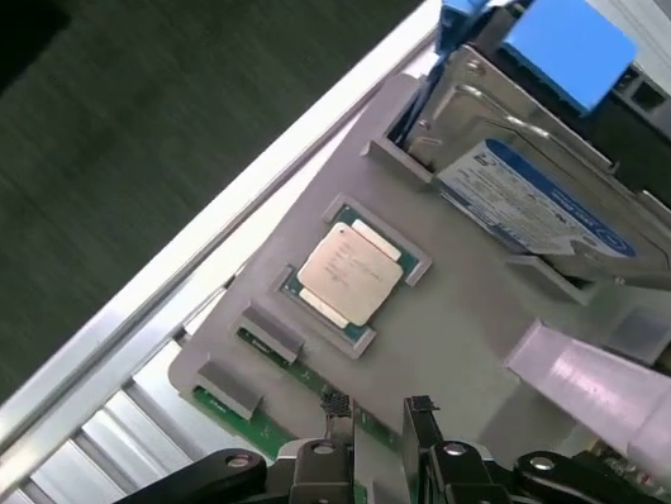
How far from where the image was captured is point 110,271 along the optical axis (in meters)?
1.13

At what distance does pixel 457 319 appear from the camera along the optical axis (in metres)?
0.26

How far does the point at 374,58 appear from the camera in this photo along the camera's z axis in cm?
26.9

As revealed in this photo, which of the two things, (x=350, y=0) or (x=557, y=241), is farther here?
(x=350, y=0)

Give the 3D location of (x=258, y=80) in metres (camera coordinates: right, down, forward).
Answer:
(-0.169, -0.381, 1.121)

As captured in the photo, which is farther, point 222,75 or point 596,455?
point 222,75

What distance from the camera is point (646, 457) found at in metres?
0.13

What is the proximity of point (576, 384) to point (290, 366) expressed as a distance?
12.9 cm

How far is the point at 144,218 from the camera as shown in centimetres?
112.6

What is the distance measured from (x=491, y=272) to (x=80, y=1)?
4.022ft

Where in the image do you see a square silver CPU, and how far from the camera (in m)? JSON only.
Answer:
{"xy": [348, 271], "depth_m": 0.250}

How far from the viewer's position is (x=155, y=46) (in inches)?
44.40

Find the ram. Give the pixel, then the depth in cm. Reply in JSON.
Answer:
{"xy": [243, 418], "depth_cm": 24.6}

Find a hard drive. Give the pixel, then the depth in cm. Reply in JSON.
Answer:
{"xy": [537, 201], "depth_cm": 16.6}

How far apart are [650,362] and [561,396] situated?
61 millimetres

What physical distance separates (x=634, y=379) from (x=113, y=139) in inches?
46.25

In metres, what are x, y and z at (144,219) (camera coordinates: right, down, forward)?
(-0.422, -0.072, 1.126)

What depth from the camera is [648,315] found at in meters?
0.24

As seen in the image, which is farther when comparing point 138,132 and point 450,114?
point 138,132

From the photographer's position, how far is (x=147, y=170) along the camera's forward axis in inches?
44.37
